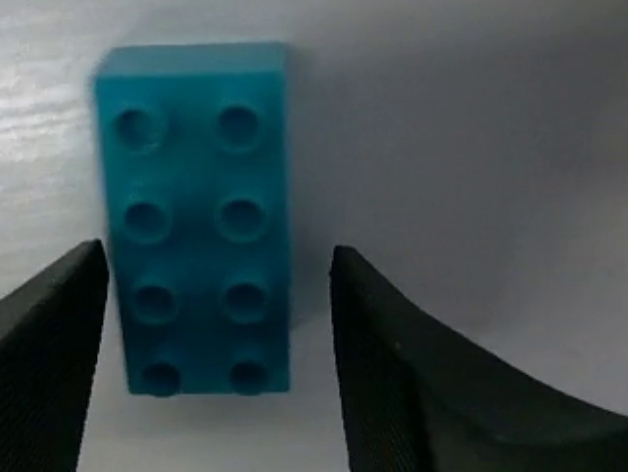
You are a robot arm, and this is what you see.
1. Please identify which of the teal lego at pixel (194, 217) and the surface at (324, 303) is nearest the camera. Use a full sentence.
Of the teal lego at pixel (194, 217) and the surface at (324, 303), nearest the camera position is the teal lego at pixel (194, 217).
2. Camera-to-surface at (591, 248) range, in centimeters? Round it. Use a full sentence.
The scene depth at the surface at (591, 248) is 16 centimetres.
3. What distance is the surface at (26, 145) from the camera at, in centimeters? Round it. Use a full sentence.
The depth of the surface at (26, 145) is 14 centimetres.
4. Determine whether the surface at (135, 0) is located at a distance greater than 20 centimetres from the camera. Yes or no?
No
